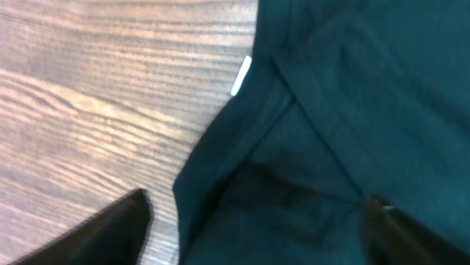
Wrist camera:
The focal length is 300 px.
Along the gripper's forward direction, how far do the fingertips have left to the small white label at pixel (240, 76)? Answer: 0.114 m in the pointing direction.
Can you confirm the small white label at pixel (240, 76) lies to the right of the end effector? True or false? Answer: false
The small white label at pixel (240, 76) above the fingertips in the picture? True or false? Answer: True.
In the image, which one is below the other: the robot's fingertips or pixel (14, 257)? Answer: Pixel (14, 257) appears below the robot's fingertips in the image.
